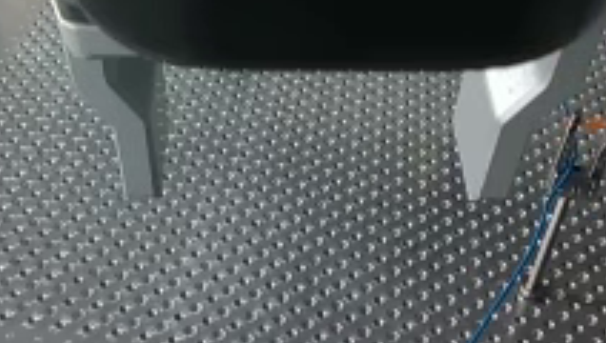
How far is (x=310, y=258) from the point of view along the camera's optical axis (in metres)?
0.67

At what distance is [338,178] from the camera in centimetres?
73.4

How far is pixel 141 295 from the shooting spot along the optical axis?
0.62 m

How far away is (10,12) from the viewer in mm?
878

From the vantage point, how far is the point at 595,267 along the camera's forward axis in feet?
2.23

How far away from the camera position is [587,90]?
85.3cm

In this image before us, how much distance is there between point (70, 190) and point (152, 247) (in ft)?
0.31

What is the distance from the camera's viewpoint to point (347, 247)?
676mm

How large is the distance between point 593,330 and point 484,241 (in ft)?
0.34

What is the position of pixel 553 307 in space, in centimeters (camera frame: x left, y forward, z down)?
(-18.1, 64.9, 9.8)

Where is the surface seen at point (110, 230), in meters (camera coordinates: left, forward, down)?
(0.150, 0.669, 0.046)

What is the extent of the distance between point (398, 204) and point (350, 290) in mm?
103

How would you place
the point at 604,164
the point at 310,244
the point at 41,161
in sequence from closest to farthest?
the point at 604,164, the point at 310,244, the point at 41,161

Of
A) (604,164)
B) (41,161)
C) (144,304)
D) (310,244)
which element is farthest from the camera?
(41,161)

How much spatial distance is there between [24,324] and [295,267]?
200 mm

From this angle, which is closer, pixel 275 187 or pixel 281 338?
pixel 281 338

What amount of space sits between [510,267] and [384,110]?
20.3 cm

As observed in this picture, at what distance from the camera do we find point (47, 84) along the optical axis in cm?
79.7

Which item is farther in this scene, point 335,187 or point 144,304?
point 335,187

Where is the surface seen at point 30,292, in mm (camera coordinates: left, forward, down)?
(196, 618, 87)

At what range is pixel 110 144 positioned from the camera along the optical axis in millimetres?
742

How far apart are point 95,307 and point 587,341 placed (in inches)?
13.65
